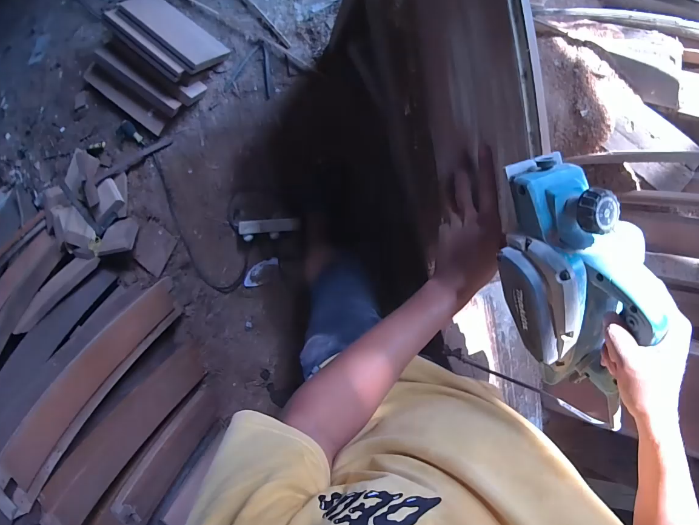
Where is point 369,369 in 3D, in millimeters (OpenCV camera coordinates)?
(19, 117, 401)

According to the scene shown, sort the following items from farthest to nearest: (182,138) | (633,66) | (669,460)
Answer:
(182,138) → (633,66) → (669,460)

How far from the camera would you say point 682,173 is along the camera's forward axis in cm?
72.9

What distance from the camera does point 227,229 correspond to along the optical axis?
1209 mm

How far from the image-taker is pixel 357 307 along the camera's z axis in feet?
2.085

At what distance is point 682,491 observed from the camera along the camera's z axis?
0.211 m

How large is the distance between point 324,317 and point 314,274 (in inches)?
10.30

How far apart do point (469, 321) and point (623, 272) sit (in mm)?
406

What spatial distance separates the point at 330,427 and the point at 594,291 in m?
0.305

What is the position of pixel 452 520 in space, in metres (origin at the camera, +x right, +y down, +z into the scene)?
(0.056, 0.164, 0.191)

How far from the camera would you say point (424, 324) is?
41.9 cm

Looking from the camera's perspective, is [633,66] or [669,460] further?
[633,66]

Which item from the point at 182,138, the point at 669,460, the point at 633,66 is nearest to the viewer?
the point at 669,460

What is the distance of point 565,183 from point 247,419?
0.378 metres

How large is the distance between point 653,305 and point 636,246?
0.076m

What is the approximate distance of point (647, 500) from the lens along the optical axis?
0.764 feet

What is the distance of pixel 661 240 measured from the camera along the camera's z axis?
863mm

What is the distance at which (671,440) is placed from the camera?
8.69 inches

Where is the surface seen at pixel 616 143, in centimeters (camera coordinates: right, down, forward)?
(75.2, -38.9, 86.4)

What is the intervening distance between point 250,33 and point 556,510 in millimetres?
1361

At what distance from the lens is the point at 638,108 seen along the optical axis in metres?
0.781

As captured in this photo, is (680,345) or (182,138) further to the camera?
(182,138)
